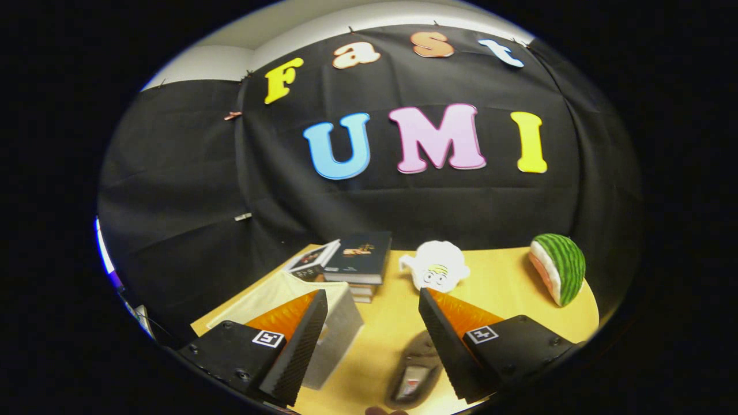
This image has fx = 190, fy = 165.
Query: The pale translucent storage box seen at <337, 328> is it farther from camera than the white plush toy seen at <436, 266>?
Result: no
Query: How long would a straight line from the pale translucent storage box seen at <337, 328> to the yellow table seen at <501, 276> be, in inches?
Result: about 18.3 inches
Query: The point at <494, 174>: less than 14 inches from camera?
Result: no
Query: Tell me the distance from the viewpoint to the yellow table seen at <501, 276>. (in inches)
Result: about 16.9 inches
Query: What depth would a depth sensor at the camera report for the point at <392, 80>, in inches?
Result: about 23.2 inches
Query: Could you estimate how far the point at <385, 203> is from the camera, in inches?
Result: about 30.9 inches
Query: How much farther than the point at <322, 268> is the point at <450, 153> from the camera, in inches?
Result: about 6.5 inches
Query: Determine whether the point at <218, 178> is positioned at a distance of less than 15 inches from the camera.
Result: no
